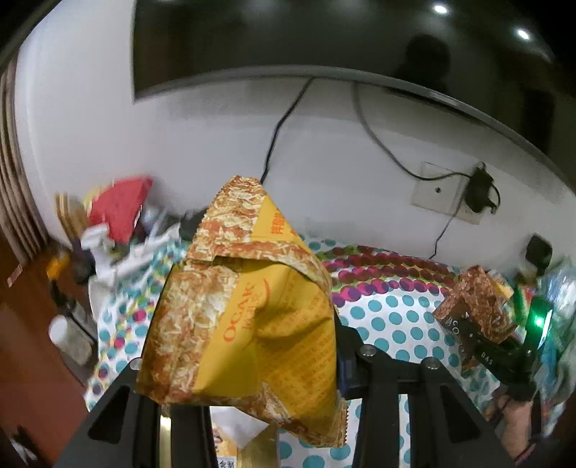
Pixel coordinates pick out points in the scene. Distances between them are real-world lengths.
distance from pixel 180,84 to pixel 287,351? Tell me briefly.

Straight-line distance, pixel 180,84 to pixel 287,351: 36.3 cm.

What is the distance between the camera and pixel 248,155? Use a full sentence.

The distance between the camera and pixel 248,155 comes out to 39.6 cm.

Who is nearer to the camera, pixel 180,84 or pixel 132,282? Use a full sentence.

Looking at pixel 180,84 and pixel 132,282, the camera sits closer to pixel 180,84.

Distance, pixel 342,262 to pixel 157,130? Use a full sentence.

From pixel 342,262 to pixel 157,130 it is 50.2 cm.

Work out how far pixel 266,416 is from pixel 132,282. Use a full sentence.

The estimated distance from pixel 132,282 to pixel 266,416 is 41.6 cm.

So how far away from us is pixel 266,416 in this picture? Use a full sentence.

The distance between the camera and pixel 266,416 comes out to 6.0 cm.

